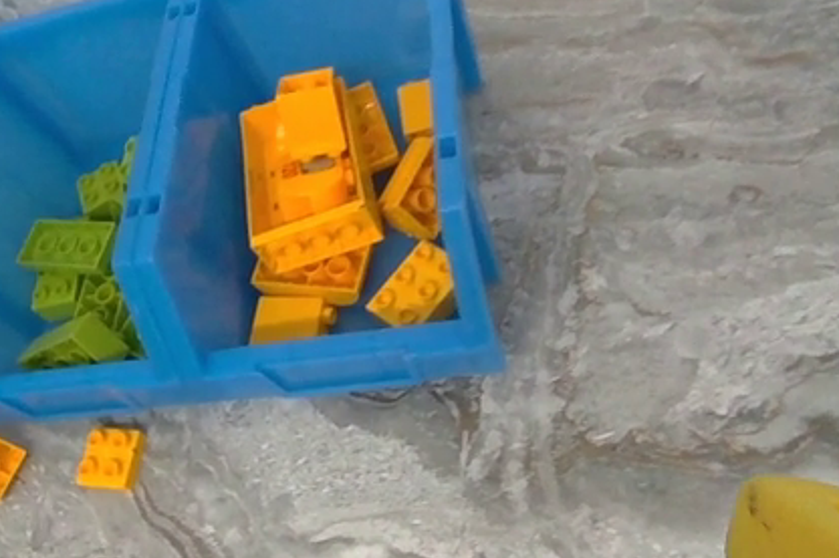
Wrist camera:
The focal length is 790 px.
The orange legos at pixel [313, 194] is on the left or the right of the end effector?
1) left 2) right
1)

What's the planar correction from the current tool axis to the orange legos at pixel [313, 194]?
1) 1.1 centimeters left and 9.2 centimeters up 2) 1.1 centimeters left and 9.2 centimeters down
2)

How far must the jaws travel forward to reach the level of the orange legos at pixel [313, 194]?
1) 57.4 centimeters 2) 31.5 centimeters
2)

